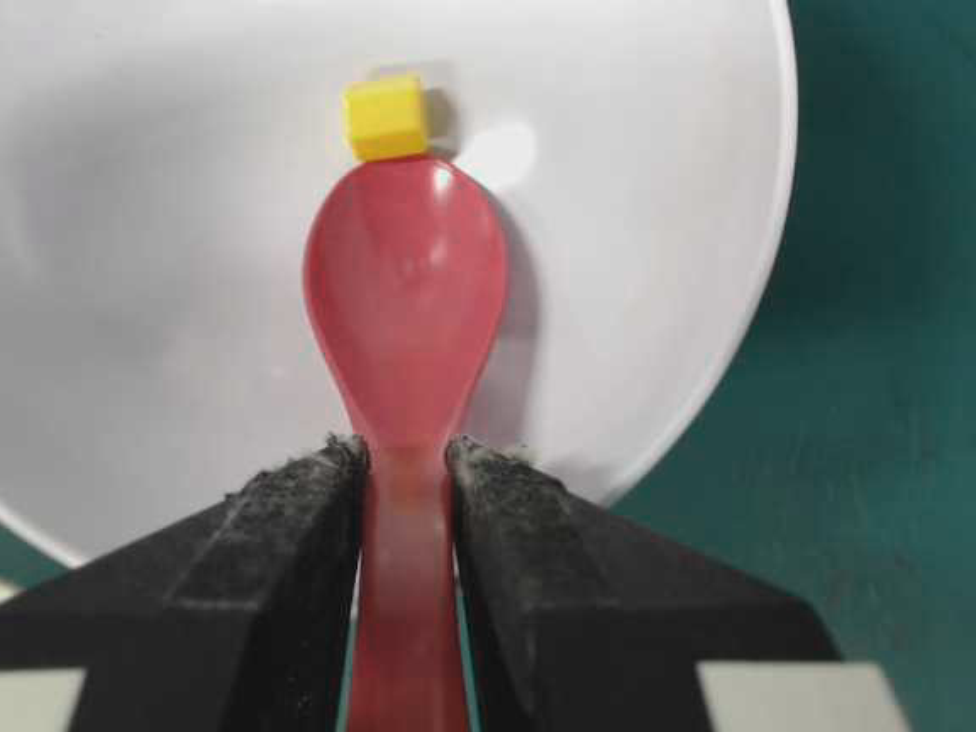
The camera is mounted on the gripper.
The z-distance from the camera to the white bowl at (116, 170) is 0.22 m.
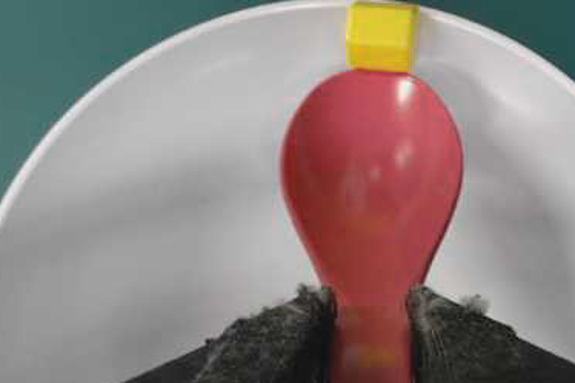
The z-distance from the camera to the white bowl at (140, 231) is 0.25 m.
